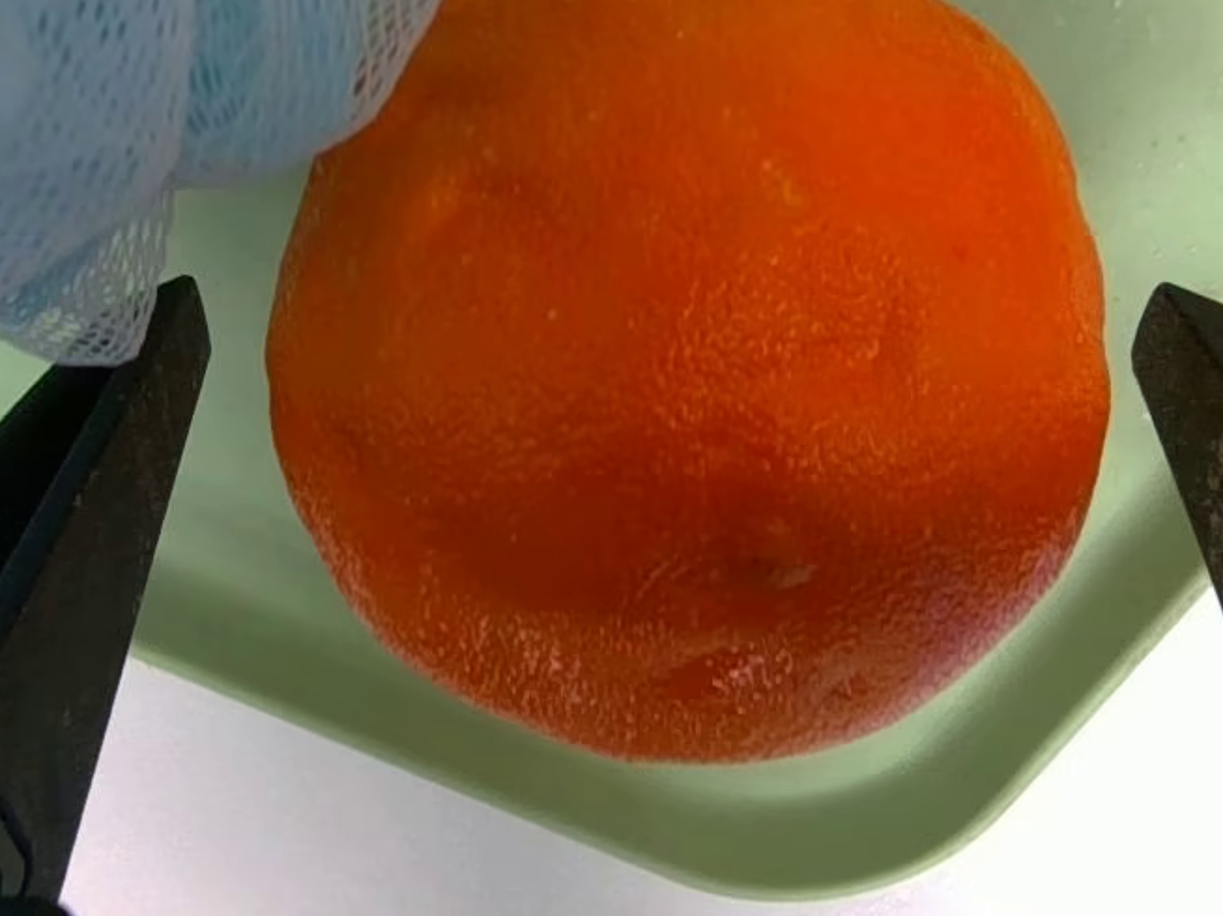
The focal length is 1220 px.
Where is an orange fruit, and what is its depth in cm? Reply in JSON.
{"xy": [689, 367], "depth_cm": 9.1}
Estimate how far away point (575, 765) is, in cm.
18.5
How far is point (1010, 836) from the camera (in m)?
0.189
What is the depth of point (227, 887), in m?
0.199
